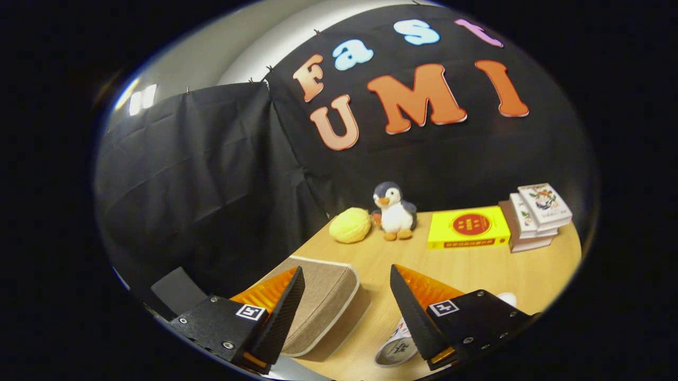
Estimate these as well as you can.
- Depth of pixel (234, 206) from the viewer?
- ~37.0in
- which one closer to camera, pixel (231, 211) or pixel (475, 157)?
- Pixel (475, 157)
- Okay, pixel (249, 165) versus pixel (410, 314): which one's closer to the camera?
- Pixel (410, 314)
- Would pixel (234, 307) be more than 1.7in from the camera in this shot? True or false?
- True
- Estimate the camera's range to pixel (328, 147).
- ~40.2in
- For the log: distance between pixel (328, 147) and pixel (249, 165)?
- ~21.4in
